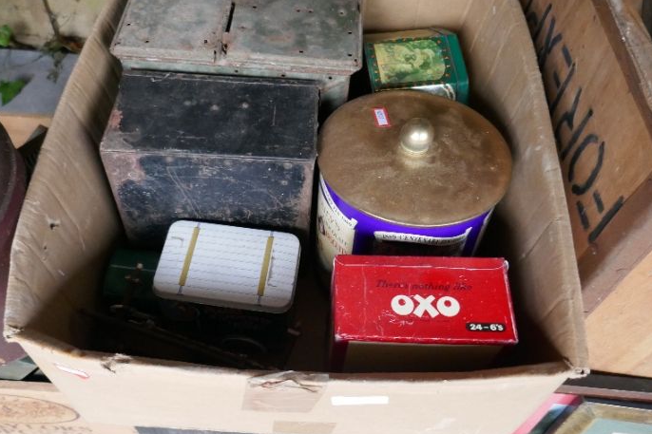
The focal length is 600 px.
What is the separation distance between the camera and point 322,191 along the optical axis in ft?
3.22

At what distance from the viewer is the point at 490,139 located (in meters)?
0.99

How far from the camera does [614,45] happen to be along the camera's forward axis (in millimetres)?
848

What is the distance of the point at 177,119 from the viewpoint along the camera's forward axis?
953 millimetres

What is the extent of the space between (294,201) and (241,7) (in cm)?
36

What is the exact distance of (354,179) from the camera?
36.1 inches

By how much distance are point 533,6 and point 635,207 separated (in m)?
0.54

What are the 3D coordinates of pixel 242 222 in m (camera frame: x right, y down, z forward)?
(-0.15, 0.01, 1.08)

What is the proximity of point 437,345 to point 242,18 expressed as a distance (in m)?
0.64

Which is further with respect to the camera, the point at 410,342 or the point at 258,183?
the point at 258,183

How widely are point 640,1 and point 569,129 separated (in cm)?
27

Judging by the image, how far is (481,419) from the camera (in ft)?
2.77

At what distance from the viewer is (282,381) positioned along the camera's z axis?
73 cm

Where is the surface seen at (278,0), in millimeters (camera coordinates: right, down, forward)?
(-86, -393, 1074)

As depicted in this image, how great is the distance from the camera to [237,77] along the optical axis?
40.1 inches

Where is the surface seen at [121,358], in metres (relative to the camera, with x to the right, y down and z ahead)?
(-0.25, 0.17, 0.73)

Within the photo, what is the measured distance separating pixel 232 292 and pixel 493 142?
0.50 metres

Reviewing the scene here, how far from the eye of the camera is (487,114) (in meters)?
1.17

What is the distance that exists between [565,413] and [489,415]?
32cm

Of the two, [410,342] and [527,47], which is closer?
[410,342]

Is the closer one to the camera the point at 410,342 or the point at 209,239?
the point at 410,342
